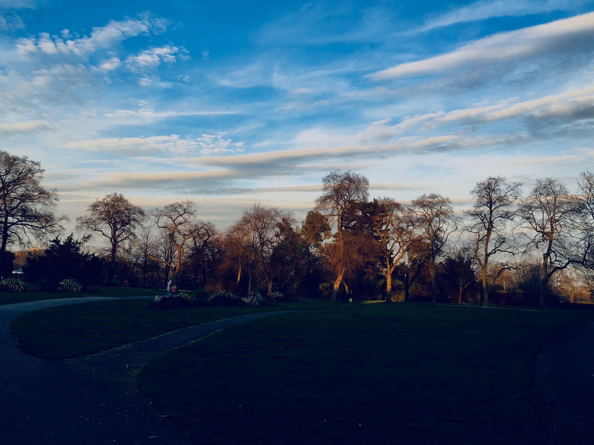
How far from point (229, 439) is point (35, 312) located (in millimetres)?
15562

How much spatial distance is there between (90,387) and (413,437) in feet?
17.1

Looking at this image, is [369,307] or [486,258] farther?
[486,258]

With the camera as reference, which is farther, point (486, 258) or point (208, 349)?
point (486, 258)

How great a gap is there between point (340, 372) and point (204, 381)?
282 cm

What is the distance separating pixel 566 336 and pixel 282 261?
122 feet

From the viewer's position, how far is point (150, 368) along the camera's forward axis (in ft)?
29.3

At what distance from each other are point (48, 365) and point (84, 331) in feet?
15.9

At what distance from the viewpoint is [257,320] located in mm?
19045

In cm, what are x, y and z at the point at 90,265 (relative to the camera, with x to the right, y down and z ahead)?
(-1675, 352, 3580)

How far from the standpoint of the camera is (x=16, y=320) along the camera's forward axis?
15.0 m

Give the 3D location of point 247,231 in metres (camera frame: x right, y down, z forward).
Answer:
(-5.53, 0.96, 49.09)

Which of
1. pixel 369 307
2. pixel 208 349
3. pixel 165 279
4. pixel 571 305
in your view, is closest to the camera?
pixel 208 349

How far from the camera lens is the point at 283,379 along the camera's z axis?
27.3ft

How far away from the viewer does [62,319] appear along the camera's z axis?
15744mm

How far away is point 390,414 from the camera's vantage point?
6317 millimetres

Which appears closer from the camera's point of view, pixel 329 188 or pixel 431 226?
pixel 329 188

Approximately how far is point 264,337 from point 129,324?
17.1ft

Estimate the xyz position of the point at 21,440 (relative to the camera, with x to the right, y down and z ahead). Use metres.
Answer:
(-3.05, 2.42, 4.87)

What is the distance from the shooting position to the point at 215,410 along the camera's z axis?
6.30m

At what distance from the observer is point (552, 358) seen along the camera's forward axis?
11433mm

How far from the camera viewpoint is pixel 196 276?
62615 millimetres

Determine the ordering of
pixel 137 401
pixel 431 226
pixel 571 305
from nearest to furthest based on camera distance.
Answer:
pixel 137 401, pixel 571 305, pixel 431 226
